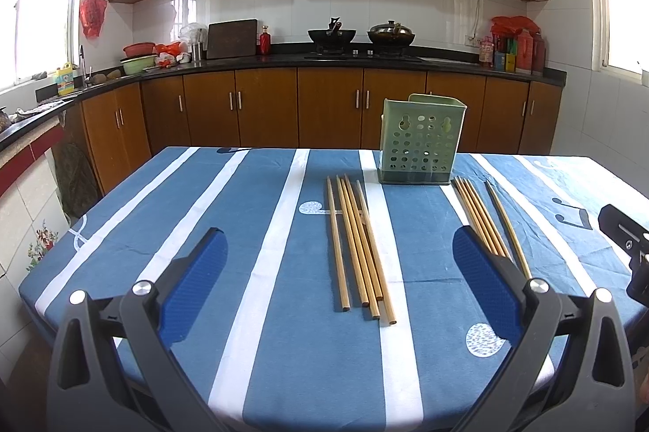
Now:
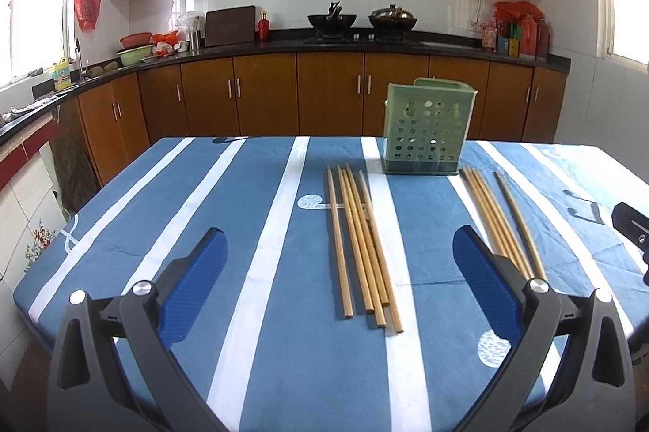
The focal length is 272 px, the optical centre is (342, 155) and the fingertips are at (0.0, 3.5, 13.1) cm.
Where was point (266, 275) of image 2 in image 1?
[270, 273]
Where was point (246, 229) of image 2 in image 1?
[251, 232]
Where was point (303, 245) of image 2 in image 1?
[305, 247]
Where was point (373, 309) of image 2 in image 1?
[368, 302]
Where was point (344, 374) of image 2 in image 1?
[343, 361]
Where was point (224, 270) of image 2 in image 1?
[225, 270]
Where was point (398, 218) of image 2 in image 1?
[392, 223]
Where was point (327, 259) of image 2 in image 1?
[326, 259]
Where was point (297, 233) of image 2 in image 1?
[299, 236]
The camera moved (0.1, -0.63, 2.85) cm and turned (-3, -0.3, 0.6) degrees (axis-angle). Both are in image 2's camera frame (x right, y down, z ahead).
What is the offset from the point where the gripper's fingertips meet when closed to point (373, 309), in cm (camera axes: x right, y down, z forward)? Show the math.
Same point in image 1: (368, 302)
Lens distortion: too large to triangulate
Depth by eye ≈ 20.7 cm
Right of the camera ≈ 2.7 cm
Down from the camera ≈ 13.4 cm
From the fingertips = (right, down, depth) - fingertips = (2.7, 13.4, 20.7) - (0.0, 3.5, 13.1) = (2.7, 9.9, 7.6) cm
If I closed now, would that point be between the fingertips? no
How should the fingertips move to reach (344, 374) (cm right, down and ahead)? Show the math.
Same point in image 1: (343, 361)
Lens distortion: too large to triangulate
Depth by eye ≈ 15.4 cm
Right of the camera ≈ 0.2 cm
Down from the camera ≈ 16.4 cm
From the fingertips = (right, down, depth) - fingertips = (0.2, 16.4, 15.4) - (0.0, 3.5, 13.1) = (0.2, 12.9, 2.3) cm
If I closed now, would that point be between the fingertips? no
